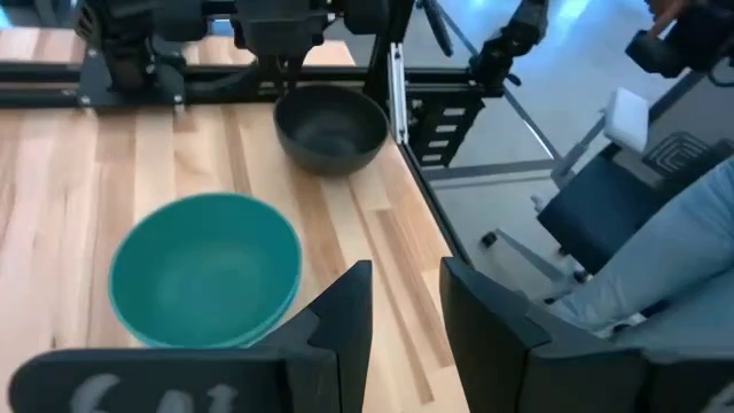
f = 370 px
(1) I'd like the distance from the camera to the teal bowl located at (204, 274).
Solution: Roughly 37.1 centimeters from the viewpoint.
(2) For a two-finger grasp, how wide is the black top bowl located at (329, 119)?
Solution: About 14.7 centimeters.
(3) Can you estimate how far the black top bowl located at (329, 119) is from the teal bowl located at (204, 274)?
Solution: 28.3 centimeters or so.
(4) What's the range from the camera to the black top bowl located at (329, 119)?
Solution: The camera is 54.5 centimeters from the black top bowl located at (329, 119).
